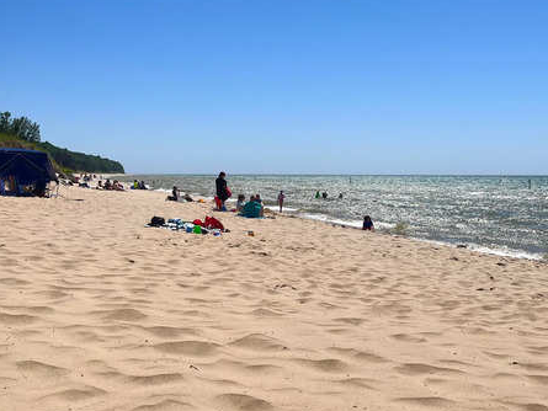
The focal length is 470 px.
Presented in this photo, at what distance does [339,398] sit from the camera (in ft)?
10.3

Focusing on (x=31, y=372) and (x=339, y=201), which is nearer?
(x=31, y=372)

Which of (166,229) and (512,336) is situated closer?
(512,336)

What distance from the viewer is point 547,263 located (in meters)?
13.1

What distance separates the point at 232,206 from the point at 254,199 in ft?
18.2

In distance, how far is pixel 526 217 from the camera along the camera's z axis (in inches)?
1163

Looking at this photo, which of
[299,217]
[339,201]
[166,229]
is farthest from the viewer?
[339,201]

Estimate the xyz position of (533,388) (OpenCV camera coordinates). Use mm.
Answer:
(1991, 1393, 3614)

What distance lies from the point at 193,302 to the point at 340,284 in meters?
2.82

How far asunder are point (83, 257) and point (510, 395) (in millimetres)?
6032

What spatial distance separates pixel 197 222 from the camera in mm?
12776

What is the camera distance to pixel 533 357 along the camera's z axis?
440 centimetres

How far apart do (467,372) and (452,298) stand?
3.47 metres

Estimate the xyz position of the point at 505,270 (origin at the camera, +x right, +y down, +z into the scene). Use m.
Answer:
(5.37, 1.49, 10.76)

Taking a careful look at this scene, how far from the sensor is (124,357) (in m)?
3.59

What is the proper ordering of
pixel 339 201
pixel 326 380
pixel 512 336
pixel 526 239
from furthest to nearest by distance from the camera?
1. pixel 339 201
2. pixel 526 239
3. pixel 512 336
4. pixel 326 380

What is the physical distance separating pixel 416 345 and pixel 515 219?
87.7ft

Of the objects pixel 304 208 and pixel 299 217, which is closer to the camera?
pixel 299 217

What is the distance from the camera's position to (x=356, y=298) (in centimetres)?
655

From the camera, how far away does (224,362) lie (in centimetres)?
364

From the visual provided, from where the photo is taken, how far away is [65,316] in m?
4.42

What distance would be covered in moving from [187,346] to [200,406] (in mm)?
1075

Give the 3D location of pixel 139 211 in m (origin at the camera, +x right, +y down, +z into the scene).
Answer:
(-5.14, 0.18, 18.51)
